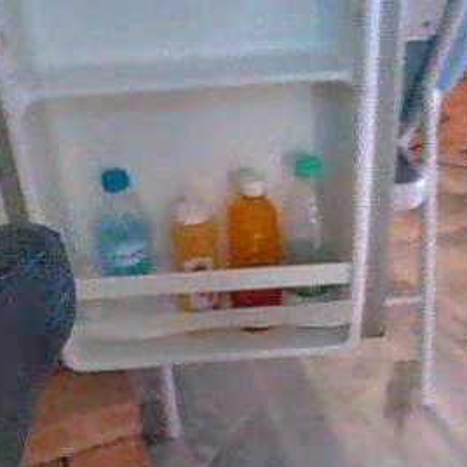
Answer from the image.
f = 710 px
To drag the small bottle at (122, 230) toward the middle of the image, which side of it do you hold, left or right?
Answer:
right
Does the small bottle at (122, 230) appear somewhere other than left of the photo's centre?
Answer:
no
